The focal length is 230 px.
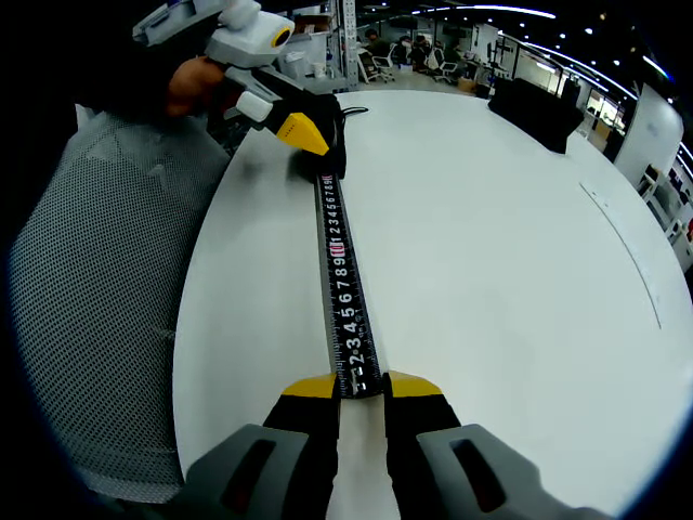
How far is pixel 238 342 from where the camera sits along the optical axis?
14.1 cm

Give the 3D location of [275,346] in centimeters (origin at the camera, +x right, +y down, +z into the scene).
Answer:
(-5.2, 5.3, 14.0)

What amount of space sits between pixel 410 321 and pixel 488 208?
15.0cm

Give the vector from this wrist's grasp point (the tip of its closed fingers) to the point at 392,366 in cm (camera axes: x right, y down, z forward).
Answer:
(1.9, 0.0, 0.4)

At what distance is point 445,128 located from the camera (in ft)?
1.038

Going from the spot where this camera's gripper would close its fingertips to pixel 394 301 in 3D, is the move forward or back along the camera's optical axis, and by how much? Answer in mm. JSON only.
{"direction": "forward", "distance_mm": 29}

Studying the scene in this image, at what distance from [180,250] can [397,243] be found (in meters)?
0.228

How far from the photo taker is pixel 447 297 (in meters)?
0.153

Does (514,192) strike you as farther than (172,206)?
Yes

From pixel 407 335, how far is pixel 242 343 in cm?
11.3

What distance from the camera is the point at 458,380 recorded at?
120 millimetres

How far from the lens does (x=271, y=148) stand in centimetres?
29.8

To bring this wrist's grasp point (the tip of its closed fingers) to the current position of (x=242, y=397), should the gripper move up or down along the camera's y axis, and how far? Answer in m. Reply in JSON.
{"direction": "down", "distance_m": 0.024}

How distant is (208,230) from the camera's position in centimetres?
20.8

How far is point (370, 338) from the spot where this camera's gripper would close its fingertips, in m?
0.021

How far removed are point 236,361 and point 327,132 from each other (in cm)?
20.9

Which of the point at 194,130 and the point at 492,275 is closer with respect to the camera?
the point at 492,275

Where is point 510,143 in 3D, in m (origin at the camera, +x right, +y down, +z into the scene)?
(0.282, -0.221, 0.300)

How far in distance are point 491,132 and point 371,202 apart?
32.4cm

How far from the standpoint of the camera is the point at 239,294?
6.45 inches

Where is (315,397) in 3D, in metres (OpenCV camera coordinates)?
(-0.015, 0.053, 0.081)

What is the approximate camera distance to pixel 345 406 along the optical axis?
0.117 m

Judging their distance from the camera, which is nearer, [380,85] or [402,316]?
[402,316]

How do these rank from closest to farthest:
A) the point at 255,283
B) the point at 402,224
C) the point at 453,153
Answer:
the point at 255,283
the point at 402,224
the point at 453,153

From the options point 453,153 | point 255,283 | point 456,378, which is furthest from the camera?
point 453,153

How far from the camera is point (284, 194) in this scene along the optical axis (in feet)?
0.749

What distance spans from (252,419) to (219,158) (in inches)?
13.52
